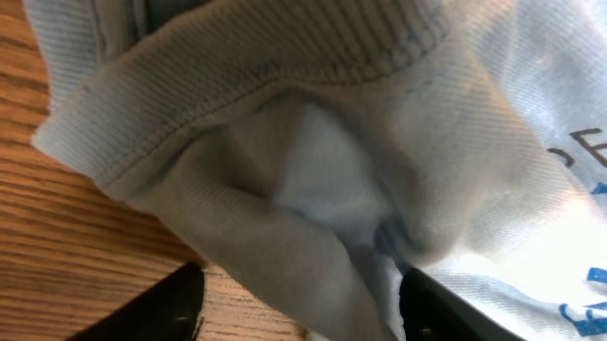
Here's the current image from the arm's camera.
measured fingertip distance to the grey garment at (302,124) - 0.05 m
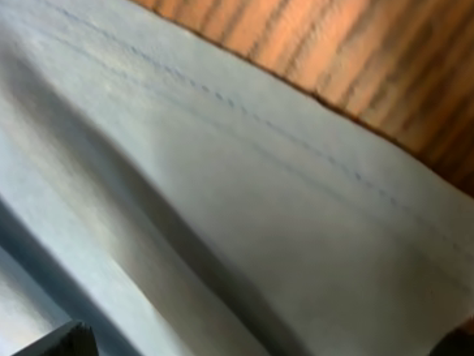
measured fingertip distance to the grey garment at (120,187) - 0.05 m
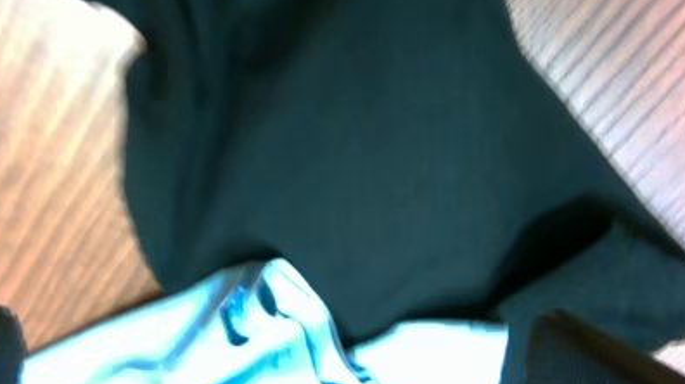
measured fingertip distance to the blue cloth at (218,367) - 0.19 m
